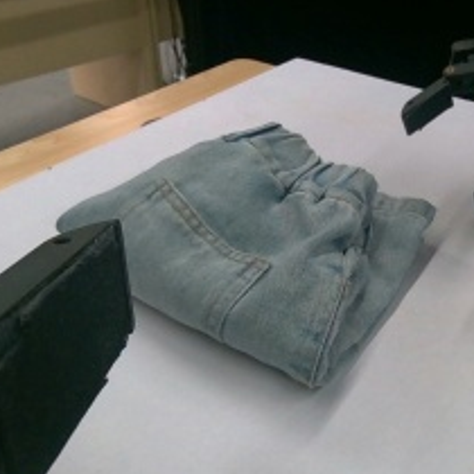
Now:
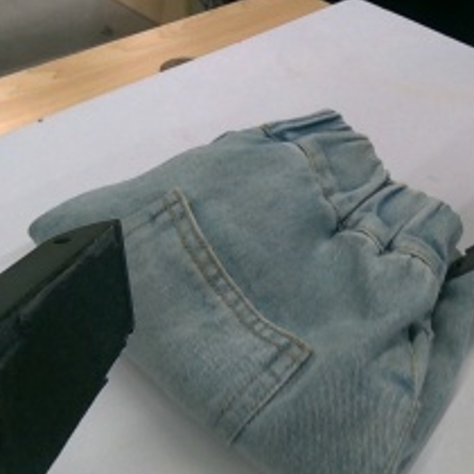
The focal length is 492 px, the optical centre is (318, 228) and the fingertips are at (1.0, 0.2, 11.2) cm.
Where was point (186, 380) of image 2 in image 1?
[183, 291]
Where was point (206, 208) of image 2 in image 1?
[186, 187]
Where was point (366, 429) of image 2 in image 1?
[312, 296]
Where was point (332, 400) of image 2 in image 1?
[287, 281]
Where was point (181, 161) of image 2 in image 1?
[165, 162]
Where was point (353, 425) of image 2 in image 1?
[303, 294]
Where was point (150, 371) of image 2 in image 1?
[154, 300]
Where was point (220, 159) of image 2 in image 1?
[193, 155]
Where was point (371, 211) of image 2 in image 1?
[308, 179]
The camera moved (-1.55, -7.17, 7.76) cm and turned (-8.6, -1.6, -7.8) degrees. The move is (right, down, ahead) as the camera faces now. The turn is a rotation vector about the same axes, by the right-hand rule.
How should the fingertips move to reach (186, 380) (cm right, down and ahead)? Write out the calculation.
In image 1: (183, 291)
Lens distortion: small
Corrected for the turn = (183, 291) rotated by (8.6, 1.6, 7.8) degrees = (196, 199)
Disparity in y = 199 - 380 = -181 px
Pixels from centre = 199 - 228 = -29 px
Depth = (focal length * move down - pixels from centre * move ahead) / disparity = (492 * (-7.17) - (-29) * 7.76) / (-181) = (-3527.64 - (-225.04)) / (-181) = -3302.6 / (-181) = 18.2 cm
Right of the camera = (x - centre x) * depth / focal length = (186 - 318) * 18.2 / 492 = -4.9 cm
Down from the camera = (y - centre y) * depth / focal length = (380 - 228) * 18.2 / 492 = 5.6 cm
From the fingertips = (right, down, depth) - fingertips = (-4.9, 5.6, 18.2) - (1.0, 0.2, 11.2) = (-5.9, 5.4, 7.0) cm
Would closing now pinch that exact spot? no
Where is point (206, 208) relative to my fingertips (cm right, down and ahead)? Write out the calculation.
In image 1: (186, 187)
Lens distortion: small
Corrected for the turn = (186, 187) rotated by (8.6, 1.6, 7.8) degrees = (209, 95)
Disparity in y = 95 - 208 = -113 px
Pixels from centre = 95 - 228 = -133 px
Depth = (focal length * move down - pixels from centre * move ahead) / disparity = (492 * (-7.17) - (-133) * 7.76) / (-113) = (-3527.64 - (-1032.08)) / (-113) = -2495.56 / (-113) = 22.1 cm
Right of the camera = (x - centre x) * depth / focal length = (206 - 318) * 22.1 / 492 = -5.0 cm
Down from the camera = (y - centre y) * depth / focal length = (208 - 228) * 22.1 / 492 = -0.9 cm
From the fingertips = (right, down, depth) - fingertips = (-5.0, -0.9, 22.1) - (1.0, 0.2, 11.2) = (-6.0, -1.1, 10.9) cm
Would closing now pinch that exact spot? no
